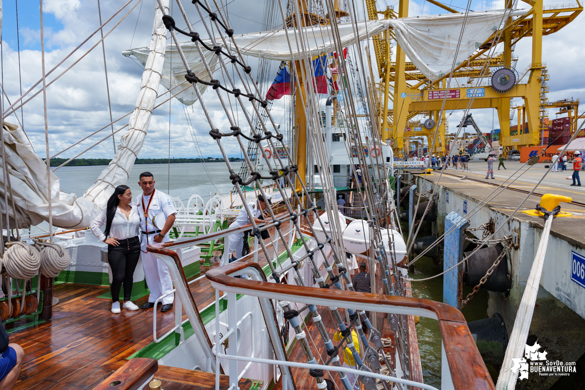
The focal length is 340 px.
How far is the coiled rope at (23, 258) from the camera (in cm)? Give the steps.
Opposite edges: (21, 241), (21, 278)
Actual size ≈ 28.5 cm
Size in pixels = 278 − 241 = 37 px
Distance from the camera = focal length × actual size ÷ size in pixels = 340 × 28.5 ÷ 37 = 261.9 cm
